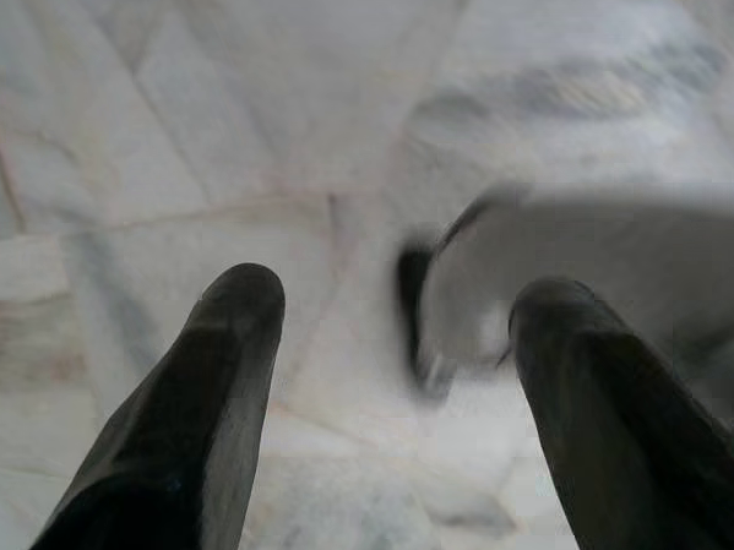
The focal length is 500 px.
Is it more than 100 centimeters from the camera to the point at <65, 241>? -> no
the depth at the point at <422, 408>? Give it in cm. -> about 64.7 centimeters
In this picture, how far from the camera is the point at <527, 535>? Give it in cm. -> about 66.9 centimeters
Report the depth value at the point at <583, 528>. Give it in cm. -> about 7.3 centimeters
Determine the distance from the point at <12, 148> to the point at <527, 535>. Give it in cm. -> about 83.8 centimeters
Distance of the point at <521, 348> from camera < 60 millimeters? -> no
